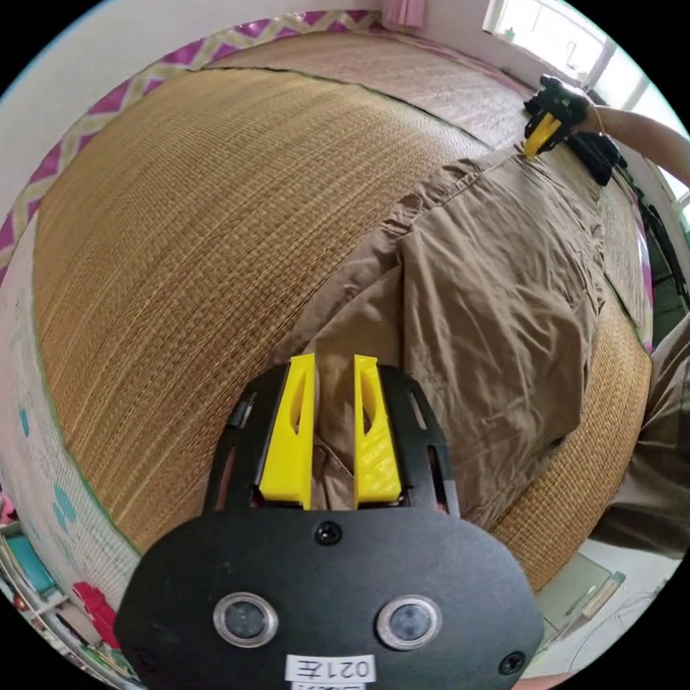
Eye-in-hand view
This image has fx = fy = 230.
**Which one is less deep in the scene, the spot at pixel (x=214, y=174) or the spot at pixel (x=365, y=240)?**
spot at pixel (x=365, y=240)

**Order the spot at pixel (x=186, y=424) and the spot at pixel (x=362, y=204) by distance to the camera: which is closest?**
spot at pixel (x=186, y=424)

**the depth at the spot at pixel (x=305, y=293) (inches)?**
11.0

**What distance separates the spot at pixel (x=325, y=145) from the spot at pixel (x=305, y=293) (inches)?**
12.2

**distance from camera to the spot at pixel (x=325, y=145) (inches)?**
13.3

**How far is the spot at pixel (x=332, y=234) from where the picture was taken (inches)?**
11.7

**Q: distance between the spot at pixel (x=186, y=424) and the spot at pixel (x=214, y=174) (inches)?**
16.9

